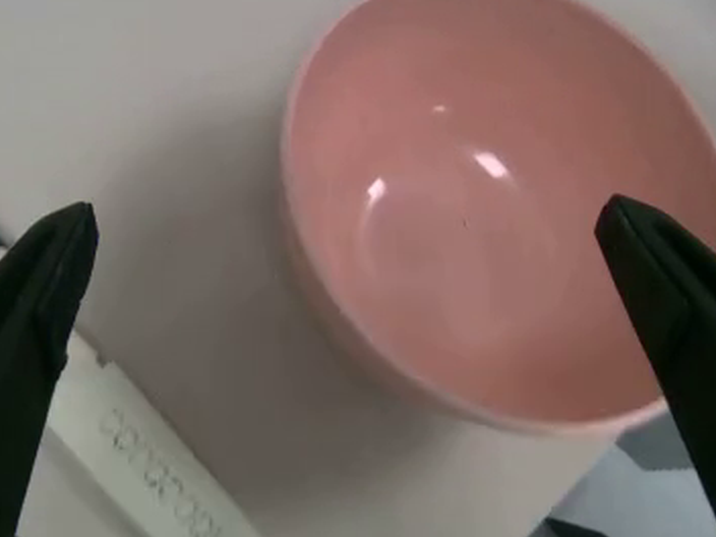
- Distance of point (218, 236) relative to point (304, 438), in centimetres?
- 8.3 centimetres
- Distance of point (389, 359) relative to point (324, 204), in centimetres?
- 9.3 centimetres
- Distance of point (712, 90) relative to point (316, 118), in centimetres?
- 25.0 centimetres
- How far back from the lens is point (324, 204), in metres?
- 0.249 metres
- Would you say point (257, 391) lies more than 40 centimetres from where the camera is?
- no
